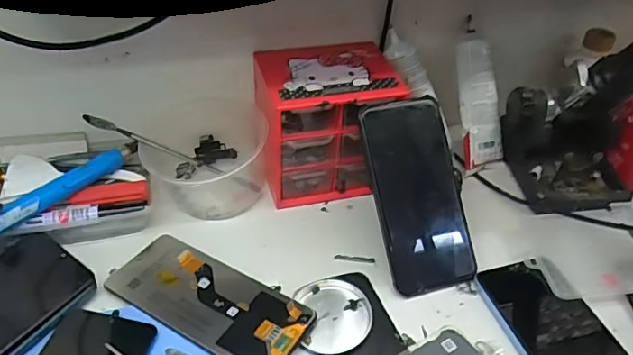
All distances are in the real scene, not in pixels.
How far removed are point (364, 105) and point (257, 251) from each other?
162 millimetres

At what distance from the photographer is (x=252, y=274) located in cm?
44.6

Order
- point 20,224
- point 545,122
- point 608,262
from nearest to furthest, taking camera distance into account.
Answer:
point 20,224 → point 608,262 → point 545,122

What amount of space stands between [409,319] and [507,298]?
286 mm

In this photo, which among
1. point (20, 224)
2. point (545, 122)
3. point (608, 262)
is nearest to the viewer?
point (20, 224)

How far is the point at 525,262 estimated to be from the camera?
463mm

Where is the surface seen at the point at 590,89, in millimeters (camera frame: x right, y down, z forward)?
(254, -82, 483)

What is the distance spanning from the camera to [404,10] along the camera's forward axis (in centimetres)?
53.2

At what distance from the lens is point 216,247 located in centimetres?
46.9

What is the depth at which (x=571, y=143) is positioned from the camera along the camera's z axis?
1.821 ft

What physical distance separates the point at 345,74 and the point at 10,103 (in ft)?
1.031

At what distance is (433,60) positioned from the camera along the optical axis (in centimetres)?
55.8

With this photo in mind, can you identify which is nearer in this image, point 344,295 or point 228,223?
point 344,295

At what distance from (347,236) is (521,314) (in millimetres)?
296

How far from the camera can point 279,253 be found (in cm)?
47.1

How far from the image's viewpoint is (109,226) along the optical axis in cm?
45.6

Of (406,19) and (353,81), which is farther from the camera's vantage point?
(406,19)

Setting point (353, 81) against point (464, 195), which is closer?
point (353, 81)

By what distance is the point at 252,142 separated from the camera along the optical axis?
557 mm

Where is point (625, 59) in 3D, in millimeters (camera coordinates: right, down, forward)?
(266, -102, 447)

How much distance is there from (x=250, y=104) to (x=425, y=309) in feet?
0.887

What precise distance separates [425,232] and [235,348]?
18.2 cm

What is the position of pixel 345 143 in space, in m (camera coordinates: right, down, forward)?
(0.028, -0.032, 0.493)
